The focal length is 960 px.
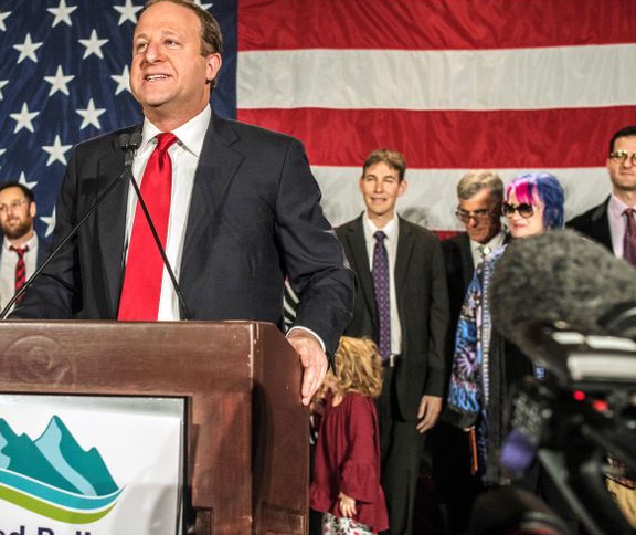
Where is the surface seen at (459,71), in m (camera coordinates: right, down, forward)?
(0.75, -1.04, 5.15)

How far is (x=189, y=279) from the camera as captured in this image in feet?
6.43

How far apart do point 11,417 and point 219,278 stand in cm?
62

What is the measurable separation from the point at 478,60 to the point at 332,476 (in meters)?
2.48

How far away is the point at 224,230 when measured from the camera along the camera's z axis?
2018mm

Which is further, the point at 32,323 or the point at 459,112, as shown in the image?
the point at 459,112

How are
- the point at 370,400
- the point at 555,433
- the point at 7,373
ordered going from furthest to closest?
1. the point at 370,400
2. the point at 7,373
3. the point at 555,433

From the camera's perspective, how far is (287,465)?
1567 millimetres

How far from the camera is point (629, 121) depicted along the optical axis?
500cm

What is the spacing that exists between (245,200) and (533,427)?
4.28 ft

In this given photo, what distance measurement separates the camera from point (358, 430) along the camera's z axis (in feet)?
12.2

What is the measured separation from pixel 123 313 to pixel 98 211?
0.29 m

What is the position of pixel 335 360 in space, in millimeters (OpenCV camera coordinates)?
(69, 376, 3894)

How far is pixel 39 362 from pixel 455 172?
3867 millimetres

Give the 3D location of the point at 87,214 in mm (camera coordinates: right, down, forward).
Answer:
(-430, -98, 1790)

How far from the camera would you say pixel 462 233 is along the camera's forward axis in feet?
15.8

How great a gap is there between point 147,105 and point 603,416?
1.56m

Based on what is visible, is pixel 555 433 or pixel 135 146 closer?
pixel 555 433

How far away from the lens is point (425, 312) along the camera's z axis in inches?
171

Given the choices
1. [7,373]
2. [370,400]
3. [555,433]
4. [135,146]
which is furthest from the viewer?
[370,400]

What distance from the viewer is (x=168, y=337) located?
1.41 metres

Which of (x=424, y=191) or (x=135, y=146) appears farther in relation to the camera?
(x=424, y=191)

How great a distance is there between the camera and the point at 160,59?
6.93 feet
